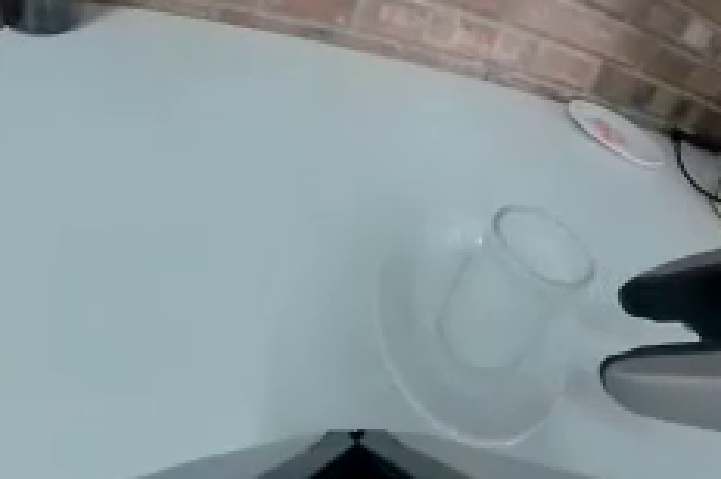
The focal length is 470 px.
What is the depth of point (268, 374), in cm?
21.5
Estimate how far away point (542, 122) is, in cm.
56.5
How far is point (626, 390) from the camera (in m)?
0.18
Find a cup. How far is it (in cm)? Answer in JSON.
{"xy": [498, 293], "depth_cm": 21.1}
